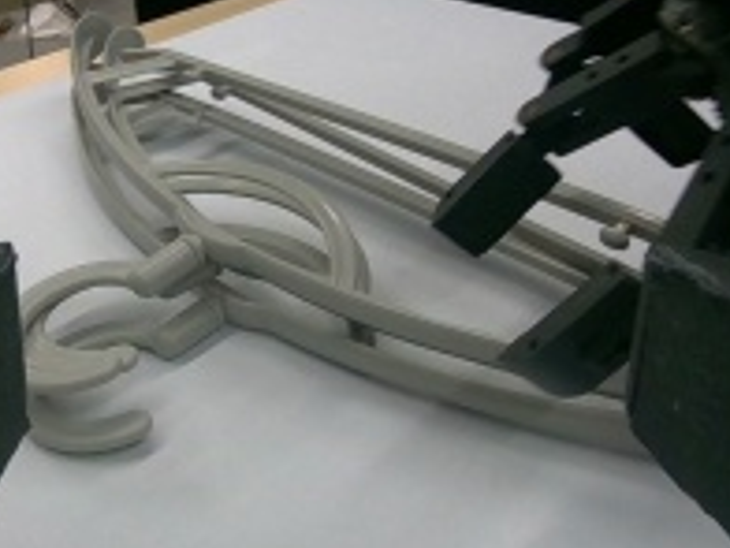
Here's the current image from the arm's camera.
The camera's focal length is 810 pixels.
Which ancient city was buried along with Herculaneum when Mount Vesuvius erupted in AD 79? Pompeii
Ranking the spot at pixel <147, 370> and the spot at pixel <9, 318> by distance from the camera, which comes out farther? the spot at pixel <147, 370>
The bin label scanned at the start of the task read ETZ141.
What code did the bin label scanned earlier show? ETZ141
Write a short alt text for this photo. Black robot gripper over grey hangers
Range to the hooks seen at <94, 359> (metres)? approximately 0.265 m
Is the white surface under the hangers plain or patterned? Plain
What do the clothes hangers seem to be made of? Plastic
Quick one: how much further out is the spot at pixel <191, 262> than the spot at pixel <720, 27> (metres)? approximately 0.082 m
